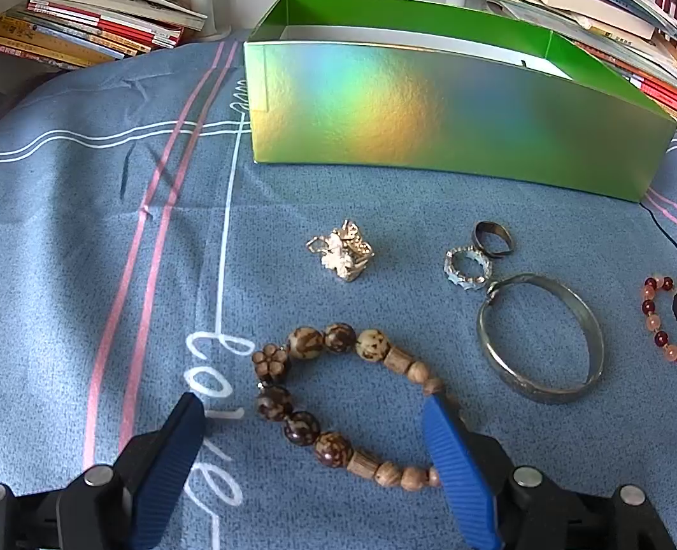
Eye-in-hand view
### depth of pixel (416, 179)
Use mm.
About 215 millimeters.

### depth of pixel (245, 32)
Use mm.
About 479 millimeters.

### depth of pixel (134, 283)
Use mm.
About 156 millimeters.

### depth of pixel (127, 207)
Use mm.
About 190 millimeters.

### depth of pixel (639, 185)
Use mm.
About 215 millimeters.

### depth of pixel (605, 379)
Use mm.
About 135 millimeters.

